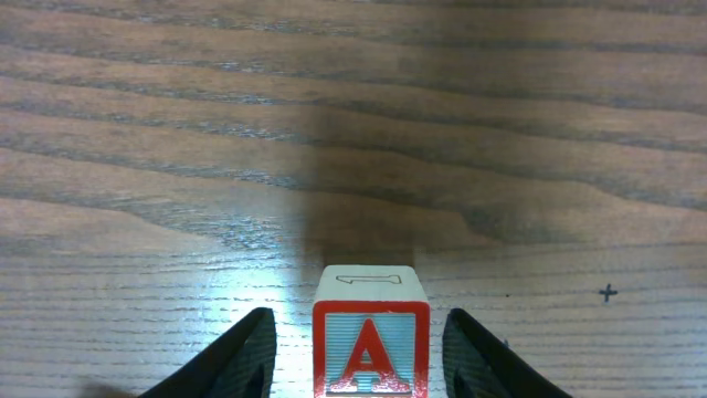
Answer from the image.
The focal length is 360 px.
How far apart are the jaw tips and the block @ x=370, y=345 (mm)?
8 mm
